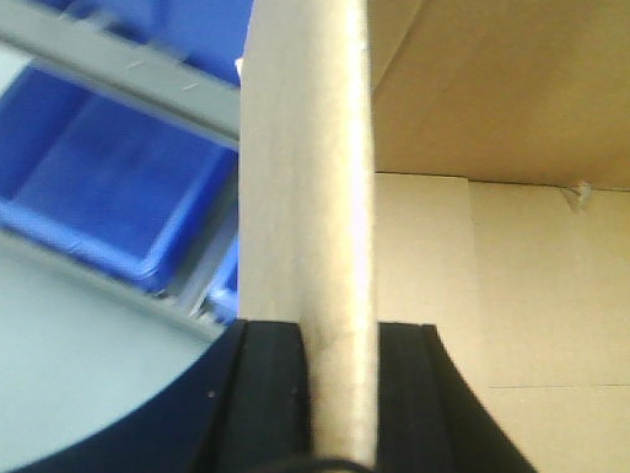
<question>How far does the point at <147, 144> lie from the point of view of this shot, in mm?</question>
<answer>1138</answer>
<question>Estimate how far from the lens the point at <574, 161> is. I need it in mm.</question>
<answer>333</answer>
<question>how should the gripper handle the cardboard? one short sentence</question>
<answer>Grip it gently by the edge so it doesn't crush or bend.</answer>
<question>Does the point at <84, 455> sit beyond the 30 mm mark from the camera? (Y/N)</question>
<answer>Y</answer>
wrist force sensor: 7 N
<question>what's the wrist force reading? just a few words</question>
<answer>7 N</answer>
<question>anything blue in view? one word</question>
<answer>Yes</answer>
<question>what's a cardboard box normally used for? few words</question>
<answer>packing and shipping goods</answer>
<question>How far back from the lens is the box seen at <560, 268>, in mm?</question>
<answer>356</answer>
